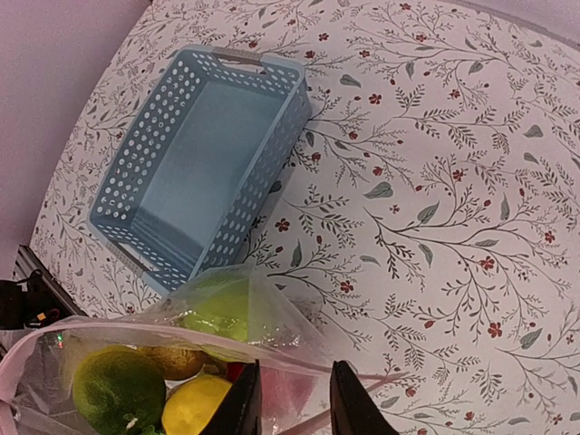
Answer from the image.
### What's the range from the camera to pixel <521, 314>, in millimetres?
267 mm.

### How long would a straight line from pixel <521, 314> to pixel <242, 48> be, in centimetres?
54.7 cm.

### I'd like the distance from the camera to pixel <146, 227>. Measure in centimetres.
43.2 cm.

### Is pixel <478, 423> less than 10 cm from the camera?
No.

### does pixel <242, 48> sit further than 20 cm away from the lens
Yes.

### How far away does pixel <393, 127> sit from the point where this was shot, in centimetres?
35.6 cm.

